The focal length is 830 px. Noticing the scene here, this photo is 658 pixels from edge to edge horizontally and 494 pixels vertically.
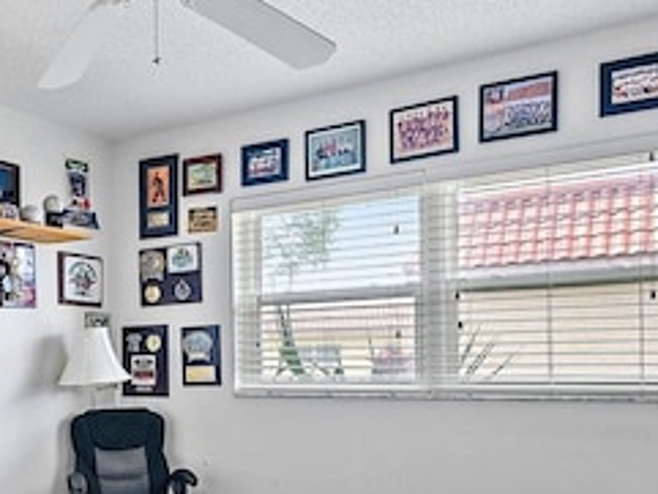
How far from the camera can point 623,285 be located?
363cm

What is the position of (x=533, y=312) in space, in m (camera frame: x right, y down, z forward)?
(0.80, 0.29, 3.73)

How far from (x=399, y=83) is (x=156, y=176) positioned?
1.34 m

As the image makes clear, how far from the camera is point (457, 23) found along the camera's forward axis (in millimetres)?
3418

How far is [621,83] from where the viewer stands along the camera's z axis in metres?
3.65

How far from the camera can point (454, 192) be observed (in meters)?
3.89

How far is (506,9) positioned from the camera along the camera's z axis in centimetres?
334

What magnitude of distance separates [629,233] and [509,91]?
2.45ft

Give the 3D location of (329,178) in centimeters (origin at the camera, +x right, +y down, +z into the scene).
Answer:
(-3, -31, 410)

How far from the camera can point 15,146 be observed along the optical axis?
12.8ft

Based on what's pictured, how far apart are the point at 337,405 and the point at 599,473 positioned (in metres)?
1.10

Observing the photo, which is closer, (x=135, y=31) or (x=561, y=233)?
(x=135, y=31)

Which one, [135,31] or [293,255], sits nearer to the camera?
[135,31]

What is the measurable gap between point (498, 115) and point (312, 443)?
1.64 meters

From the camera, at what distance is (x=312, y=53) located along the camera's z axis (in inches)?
95.5

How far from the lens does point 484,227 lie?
384 centimetres

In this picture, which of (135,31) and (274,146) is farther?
(274,146)

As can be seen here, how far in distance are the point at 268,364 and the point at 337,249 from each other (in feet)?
2.13

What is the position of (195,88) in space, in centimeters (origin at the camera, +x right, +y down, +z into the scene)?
(-62, -71, 386)

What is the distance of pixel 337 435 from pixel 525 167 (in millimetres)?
1398

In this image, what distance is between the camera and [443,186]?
3.90 meters
